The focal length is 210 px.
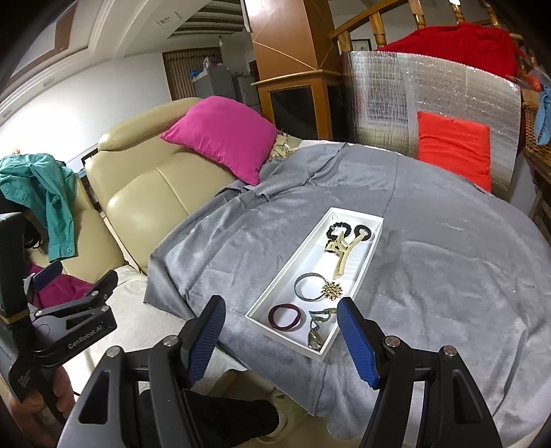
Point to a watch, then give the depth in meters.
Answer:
(316, 336), 0.300 meters

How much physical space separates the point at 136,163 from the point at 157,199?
0.212m

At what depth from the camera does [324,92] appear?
84.7 cm

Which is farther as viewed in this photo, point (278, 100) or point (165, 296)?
point (278, 100)

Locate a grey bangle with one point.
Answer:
(309, 287)

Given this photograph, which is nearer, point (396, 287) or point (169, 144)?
point (396, 287)

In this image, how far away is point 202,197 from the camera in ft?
2.263

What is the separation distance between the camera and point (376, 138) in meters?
1.026

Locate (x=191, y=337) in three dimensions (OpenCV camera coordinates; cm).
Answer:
(-4.1, 4.5, 8.7)

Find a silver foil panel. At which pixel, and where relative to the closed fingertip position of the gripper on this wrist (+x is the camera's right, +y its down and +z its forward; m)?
(396, 103), offset (0.620, -0.768, 0.683)

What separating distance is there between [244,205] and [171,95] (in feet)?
15.034

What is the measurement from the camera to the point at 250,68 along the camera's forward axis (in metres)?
4.131

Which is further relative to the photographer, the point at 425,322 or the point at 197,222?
the point at 197,222

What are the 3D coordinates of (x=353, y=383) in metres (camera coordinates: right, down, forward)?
(0.114, 0.213, 0.256)

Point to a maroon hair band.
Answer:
(285, 316)

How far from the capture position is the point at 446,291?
0.309 m

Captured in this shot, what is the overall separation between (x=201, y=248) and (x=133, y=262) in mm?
368

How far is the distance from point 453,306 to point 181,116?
3.478ft

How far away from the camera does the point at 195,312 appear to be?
44.2cm

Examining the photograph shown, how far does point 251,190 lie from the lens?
0.705m

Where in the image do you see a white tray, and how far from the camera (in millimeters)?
(276, 293), 382 millimeters

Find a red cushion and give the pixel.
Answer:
[455, 148]

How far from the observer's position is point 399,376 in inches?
2.42
